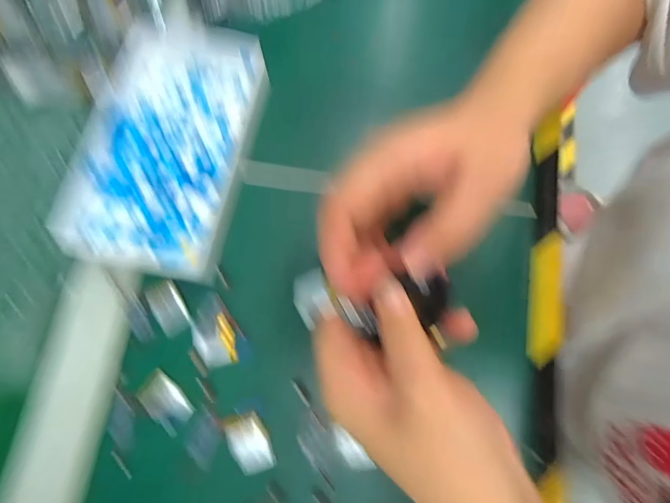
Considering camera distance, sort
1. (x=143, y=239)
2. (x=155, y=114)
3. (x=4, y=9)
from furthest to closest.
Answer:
1. (x=4, y=9)
2. (x=155, y=114)
3. (x=143, y=239)

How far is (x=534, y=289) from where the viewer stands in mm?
244

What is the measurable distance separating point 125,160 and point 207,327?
142mm

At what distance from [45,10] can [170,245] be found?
0.839 ft

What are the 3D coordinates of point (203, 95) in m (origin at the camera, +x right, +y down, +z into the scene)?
(-0.107, -0.127, 0.279)

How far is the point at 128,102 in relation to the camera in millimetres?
269

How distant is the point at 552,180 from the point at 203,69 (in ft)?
0.953

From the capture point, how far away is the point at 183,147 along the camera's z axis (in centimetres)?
26.8

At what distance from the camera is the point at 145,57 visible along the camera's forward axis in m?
0.275

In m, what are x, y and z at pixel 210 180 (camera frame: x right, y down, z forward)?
(-0.095, -0.054, 0.261)

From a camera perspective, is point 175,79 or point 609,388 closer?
point 609,388

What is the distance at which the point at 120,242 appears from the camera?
0.245 meters

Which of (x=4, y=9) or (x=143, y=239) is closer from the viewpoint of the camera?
(x=143, y=239)

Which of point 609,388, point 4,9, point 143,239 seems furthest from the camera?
point 4,9

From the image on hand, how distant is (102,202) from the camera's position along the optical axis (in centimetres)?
25.1

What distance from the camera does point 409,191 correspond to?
0.165 meters

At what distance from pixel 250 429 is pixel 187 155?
0.203 metres

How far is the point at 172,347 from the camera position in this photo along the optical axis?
0.234 m

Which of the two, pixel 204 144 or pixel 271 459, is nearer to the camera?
pixel 271 459

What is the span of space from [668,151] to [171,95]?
35.2 cm

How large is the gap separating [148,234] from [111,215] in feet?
0.101

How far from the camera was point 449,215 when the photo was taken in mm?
159

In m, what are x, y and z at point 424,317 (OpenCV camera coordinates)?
(0.048, 0.036, 0.185)
